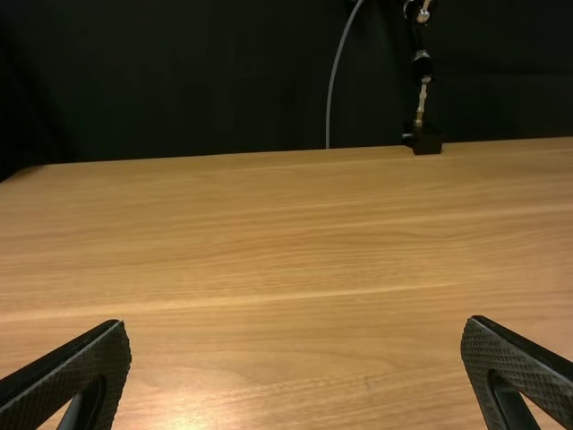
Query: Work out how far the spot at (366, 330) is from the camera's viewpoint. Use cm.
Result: Approximately 27.5 cm
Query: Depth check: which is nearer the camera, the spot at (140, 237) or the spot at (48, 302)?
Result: The spot at (48, 302)
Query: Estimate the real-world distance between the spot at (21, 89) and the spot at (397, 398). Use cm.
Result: Approximately 74.1 cm
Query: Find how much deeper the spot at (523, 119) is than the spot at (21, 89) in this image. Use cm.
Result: Approximately 10.7 cm
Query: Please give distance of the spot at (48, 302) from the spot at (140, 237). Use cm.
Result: Approximately 10.9 cm
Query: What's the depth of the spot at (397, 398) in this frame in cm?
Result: Approximately 22.7 cm
